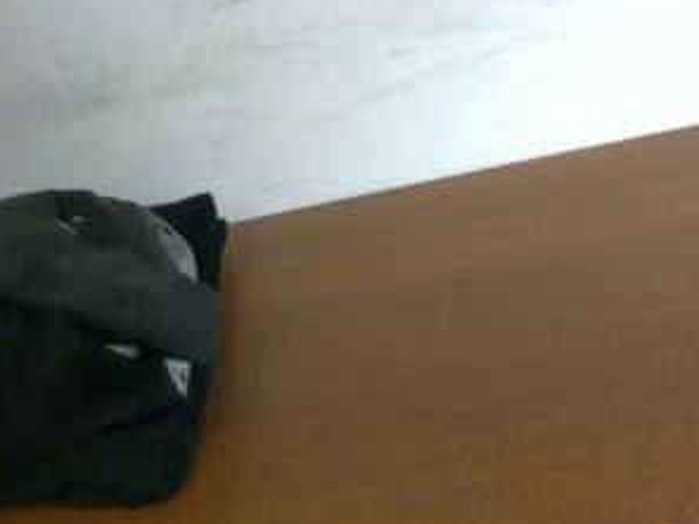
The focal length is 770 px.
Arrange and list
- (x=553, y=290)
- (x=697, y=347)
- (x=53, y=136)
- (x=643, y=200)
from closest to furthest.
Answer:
(x=697, y=347), (x=553, y=290), (x=643, y=200), (x=53, y=136)

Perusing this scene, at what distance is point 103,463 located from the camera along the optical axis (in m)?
0.357

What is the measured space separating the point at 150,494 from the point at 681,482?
23.3cm

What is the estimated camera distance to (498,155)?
0.634 metres

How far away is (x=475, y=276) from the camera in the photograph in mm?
491

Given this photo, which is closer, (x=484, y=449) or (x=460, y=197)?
(x=484, y=449)

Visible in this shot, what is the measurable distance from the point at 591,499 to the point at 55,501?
25.2cm

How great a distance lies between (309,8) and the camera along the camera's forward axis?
1.864 ft

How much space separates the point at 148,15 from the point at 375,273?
0.253 metres

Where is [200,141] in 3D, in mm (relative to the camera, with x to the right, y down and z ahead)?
(-119, -95, 607)

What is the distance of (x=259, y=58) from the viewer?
58.1cm

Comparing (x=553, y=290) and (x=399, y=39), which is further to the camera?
(x=399, y=39)

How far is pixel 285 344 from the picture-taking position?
46.0cm

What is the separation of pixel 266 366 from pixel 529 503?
0.178 metres

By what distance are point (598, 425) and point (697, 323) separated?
0.314 ft

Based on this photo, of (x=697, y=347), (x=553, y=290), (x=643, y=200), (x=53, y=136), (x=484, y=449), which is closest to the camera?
(x=484, y=449)

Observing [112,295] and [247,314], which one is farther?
[247,314]

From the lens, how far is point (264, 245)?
586 mm

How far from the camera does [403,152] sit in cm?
62.6

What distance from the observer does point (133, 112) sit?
591 millimetres

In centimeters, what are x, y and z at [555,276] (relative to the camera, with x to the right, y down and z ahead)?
(12.2, 0.9, 47.4)

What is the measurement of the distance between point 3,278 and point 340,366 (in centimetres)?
18.5

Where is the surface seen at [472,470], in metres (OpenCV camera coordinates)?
(0.054, 0.093, 0.343)
